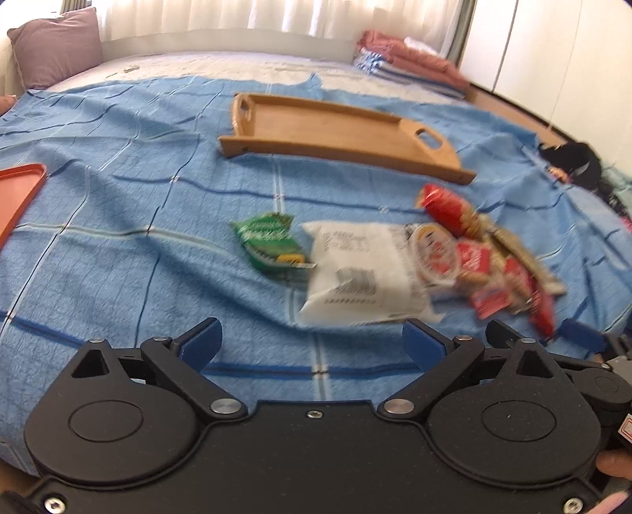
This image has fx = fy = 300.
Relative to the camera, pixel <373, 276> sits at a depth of 17.7 cm.
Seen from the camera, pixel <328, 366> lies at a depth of 15.8 cm.
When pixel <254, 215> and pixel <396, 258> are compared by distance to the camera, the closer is pixel <396, 258>.
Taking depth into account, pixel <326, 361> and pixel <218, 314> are 7.0 cm apart.
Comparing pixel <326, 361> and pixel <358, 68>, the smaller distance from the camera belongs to pixel <326, 361>.
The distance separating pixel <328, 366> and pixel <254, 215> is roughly 14.8 cm.
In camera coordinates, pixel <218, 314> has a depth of 17.0 cm.
